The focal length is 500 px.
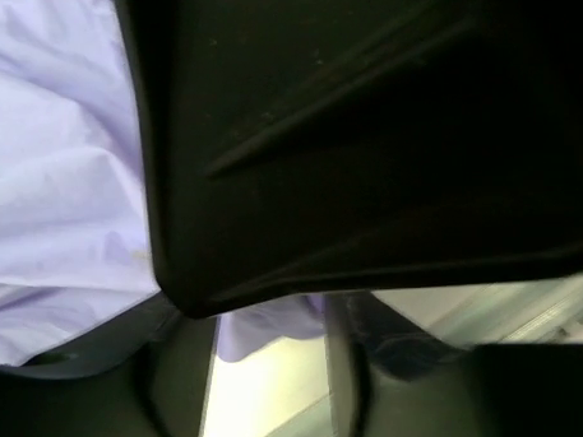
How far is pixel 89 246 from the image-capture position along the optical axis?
243mm

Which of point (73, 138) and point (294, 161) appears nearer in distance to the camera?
point (294, 161)

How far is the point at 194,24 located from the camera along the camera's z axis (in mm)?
63

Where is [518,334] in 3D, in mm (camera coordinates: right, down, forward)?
(117, 60, 258)

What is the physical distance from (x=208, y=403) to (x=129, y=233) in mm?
110

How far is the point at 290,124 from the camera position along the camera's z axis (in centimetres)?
6.1

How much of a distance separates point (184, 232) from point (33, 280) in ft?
0.590

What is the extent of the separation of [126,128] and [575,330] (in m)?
0.256

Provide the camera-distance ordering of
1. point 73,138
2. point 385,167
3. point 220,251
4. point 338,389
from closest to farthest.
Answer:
point 385,167
point 220,251
point 338,389
point 73,138

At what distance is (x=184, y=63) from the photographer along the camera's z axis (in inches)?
2.64

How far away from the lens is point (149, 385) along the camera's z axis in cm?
7.7

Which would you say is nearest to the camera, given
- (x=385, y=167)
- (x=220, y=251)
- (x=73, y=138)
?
(x=385, y=167)

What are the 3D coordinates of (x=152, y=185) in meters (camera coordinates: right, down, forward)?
(-0.023, -0.005, 0.082)

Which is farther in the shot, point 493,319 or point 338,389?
point 493,319

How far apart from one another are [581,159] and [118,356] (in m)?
0.066

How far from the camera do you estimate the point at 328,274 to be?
0.070m

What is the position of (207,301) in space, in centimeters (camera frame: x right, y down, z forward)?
(-1.5, 1.5, 9.2)

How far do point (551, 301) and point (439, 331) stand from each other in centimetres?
5.8

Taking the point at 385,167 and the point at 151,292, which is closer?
the point at 385,167

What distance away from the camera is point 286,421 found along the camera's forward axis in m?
0.278

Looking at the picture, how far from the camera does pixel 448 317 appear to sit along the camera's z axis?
0.861 ft

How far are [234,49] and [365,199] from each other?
0.082ft

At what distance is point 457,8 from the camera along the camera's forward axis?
0.043 metres
